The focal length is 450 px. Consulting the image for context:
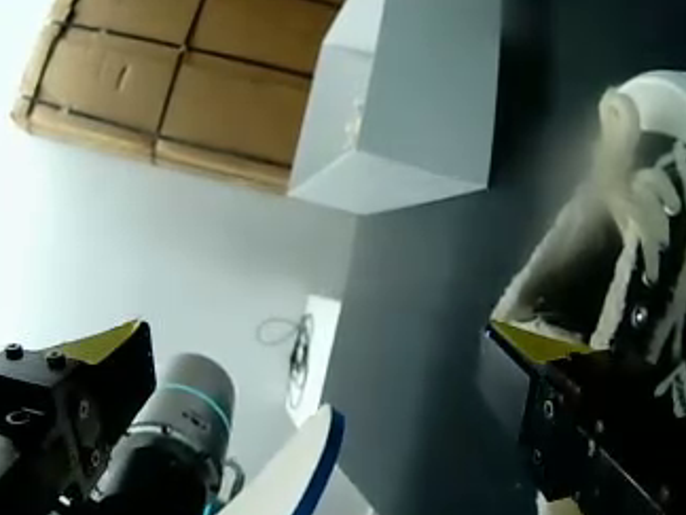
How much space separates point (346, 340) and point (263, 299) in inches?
35.31

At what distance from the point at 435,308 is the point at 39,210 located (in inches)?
60.25

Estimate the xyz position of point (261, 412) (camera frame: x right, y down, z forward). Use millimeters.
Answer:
(-291, 584, 1581)

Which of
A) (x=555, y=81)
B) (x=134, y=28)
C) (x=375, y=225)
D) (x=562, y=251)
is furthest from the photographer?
(x=134, y=28)

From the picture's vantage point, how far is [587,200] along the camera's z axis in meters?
0.19

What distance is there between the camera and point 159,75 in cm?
137.8

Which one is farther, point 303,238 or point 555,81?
point 303,238

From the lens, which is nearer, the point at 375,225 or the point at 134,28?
the point at 375,225

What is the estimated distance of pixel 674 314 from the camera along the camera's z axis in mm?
151

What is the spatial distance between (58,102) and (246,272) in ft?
3.05

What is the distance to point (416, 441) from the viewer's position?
0.45 metres

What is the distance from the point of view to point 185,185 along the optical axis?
151.5 centimetres

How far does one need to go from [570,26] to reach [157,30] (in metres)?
1.51

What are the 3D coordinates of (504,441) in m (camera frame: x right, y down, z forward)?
(0.127, 0.150, 0.317)

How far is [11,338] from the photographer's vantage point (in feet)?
4.42

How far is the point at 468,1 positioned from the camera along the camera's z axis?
41.4 cm

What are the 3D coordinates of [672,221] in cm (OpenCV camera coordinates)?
(14.3, -0.8, 15.6)

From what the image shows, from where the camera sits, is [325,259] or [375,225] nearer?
[375,225]

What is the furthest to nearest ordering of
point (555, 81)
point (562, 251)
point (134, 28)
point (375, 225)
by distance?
point (134, 28) → point (375, 225) → point (555, 81) → point (562, 251)

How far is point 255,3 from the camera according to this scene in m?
1.46

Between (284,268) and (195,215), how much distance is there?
37.0cm

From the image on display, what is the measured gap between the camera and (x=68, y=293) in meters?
1.41

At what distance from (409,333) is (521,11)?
38.0cm
